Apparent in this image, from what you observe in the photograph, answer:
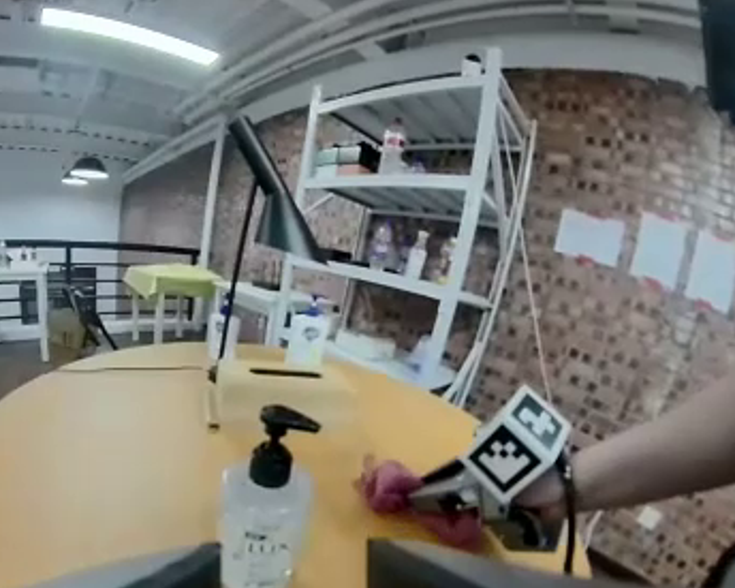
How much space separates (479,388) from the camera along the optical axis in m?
1.70

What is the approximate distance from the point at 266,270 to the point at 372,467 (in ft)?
8.91

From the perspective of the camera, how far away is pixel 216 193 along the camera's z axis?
344.8 cm

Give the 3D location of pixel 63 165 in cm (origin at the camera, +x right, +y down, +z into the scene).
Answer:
(-451.1, -242.3, 373.5)

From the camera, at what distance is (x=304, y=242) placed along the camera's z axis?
602 mm

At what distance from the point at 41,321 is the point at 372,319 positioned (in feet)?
8.34

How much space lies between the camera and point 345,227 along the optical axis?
238.2 centimetres

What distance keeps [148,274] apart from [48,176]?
3822mm

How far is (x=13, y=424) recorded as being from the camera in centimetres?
25.3

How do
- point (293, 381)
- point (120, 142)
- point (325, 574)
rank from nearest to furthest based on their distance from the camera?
point (325, 574) → point (293, 381) → point (120, 142)

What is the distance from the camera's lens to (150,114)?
357.8cm

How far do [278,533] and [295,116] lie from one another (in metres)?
3.19

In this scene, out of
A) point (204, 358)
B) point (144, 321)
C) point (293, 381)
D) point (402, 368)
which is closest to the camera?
point (293, 381)

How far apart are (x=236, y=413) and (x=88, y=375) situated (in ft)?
1.11

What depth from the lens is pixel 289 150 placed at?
9.210 ft

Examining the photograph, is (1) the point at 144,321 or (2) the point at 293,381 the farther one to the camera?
(1) the point at 144,321

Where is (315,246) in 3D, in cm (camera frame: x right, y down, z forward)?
(-9.6, -9.1, 62.0)

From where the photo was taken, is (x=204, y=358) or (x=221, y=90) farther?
(x=221, y=90)

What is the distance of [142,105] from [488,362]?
15.053ft

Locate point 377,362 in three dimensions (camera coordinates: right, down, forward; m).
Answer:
(0.052, 0.323, 1.541)

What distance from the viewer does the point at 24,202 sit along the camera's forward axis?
3221 millimetres

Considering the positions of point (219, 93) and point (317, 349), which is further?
point (219, 93)

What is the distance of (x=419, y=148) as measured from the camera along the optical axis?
2001 mm
